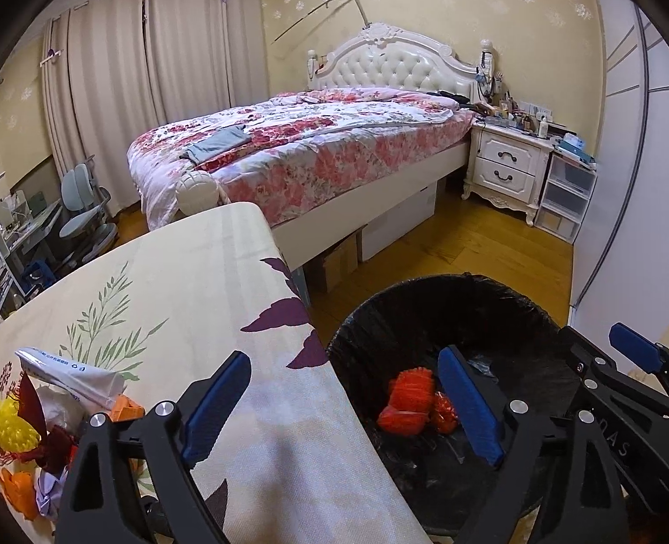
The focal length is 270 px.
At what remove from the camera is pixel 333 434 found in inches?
4.86

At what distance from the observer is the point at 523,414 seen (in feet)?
0.190

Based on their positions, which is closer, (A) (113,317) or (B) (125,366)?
(B) (125,366)

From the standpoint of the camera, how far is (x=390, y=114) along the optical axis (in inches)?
37.63

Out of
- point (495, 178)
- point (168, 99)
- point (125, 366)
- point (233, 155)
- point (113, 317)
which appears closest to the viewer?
point (125, 366)

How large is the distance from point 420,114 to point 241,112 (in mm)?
1412

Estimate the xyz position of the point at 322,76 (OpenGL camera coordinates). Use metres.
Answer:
(-0.138, 2.025, -2.254)

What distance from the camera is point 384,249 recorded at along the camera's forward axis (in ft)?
4.173

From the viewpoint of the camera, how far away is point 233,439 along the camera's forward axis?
0.118 metres

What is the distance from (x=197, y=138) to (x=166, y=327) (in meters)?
1.070

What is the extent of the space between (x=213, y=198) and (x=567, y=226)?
1850mm

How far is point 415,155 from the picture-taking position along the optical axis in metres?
1.036

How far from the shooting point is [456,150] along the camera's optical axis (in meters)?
1.332

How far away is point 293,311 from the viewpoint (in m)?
0.191

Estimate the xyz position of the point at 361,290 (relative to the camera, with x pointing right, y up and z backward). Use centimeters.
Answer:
(10.8, -7.5, -107.9)

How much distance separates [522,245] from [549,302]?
0.434 metres

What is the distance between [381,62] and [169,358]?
249.6 centimetres

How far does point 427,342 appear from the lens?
1.071 ft

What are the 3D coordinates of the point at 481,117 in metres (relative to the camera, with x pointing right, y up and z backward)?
(0.937, 1.012, -1.336)

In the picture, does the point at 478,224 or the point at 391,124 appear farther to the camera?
the point at 478,224

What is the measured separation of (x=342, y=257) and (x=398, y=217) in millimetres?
382

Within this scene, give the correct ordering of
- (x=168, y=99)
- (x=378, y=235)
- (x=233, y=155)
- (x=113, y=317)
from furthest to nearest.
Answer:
(x=168, y=99) → (x=378, y=235) → (x=233, y=155) → (x=113, y=317)

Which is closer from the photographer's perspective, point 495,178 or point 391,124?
point 391,124
